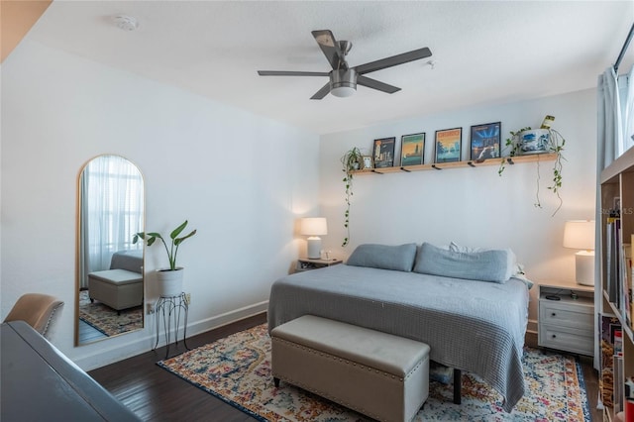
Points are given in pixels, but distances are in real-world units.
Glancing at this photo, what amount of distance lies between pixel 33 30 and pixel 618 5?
377 cm

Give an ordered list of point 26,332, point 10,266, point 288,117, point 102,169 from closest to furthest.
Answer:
point 26,332
point 10,266
point 102,169
point 288,117

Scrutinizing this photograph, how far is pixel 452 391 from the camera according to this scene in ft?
7.93

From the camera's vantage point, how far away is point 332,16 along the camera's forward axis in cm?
211

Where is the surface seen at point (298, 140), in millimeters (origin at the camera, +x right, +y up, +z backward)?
(-270, 1045, -4887)

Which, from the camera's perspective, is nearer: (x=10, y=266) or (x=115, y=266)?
(x=10, y=266)

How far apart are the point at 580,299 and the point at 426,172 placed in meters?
2.04

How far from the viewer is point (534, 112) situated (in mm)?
3559

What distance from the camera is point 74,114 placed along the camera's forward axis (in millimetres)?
2664

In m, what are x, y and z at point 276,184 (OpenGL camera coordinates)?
(-0.55, 0.36, -4.54)

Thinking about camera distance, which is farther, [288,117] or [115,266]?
[288,117]

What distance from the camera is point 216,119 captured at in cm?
373

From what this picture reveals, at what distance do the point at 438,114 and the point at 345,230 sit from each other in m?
2.02

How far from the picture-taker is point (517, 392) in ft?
6.39

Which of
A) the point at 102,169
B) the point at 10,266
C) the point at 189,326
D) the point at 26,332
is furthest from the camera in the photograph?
the point at 189,326

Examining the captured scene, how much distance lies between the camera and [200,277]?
11.7 feet

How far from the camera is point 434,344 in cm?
219

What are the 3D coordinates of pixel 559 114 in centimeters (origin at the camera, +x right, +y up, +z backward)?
(251, 100, -343)

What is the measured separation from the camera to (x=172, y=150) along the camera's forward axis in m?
3.34

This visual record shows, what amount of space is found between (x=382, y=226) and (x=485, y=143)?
5.33ft

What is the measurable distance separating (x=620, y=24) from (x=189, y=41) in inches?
116

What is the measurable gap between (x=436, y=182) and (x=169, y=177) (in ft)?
10.2

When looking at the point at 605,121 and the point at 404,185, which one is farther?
the point at 404,185
